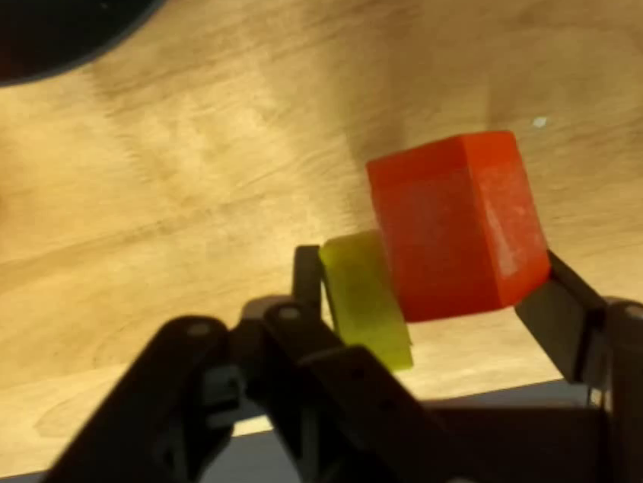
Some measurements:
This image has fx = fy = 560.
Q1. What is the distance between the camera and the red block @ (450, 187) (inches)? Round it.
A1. Roughly 6 inches

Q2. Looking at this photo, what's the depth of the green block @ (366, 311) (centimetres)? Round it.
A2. Roughly 16 centimetres

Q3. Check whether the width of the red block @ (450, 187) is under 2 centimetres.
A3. No

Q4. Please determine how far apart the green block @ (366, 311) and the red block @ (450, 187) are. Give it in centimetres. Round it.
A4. Roughly 4 centimetres

